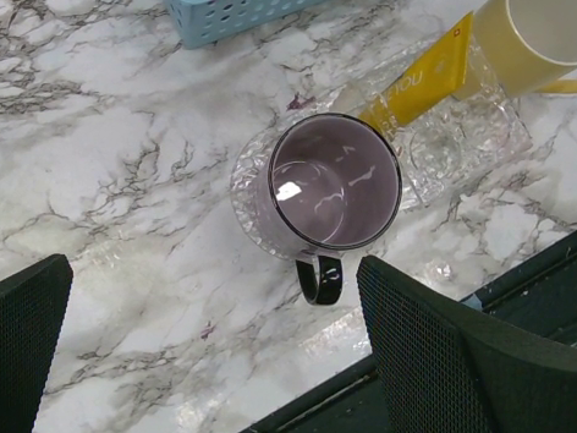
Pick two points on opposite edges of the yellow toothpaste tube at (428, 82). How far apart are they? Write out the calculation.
True span ≈ 8.0 cm
Edge pixels: (376, 129), (469, 47)
Span in the image = √((469 − 376)² + (129 − 47)²) = 124 px
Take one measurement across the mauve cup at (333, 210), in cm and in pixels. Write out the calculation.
True span ≈ 8.2 cm
Edge pixels: (267, 164), (374, 239)
Span in the image = √((374 − 267)² + (239 − 164)²) = 131 px
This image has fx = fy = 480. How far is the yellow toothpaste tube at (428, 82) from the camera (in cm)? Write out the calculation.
Depth = focal length × true span ÷ span in the image = 480 × 8.0 ÷ 124 = 31.0 cm
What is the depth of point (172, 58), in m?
0.401
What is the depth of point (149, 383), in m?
0.351
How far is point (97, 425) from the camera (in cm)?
34.1
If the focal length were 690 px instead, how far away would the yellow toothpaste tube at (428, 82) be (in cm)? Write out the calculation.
Depth = focal length × true span ÷ span in the image = 690 × 8.0 ÷ 124 = 44.5 cm
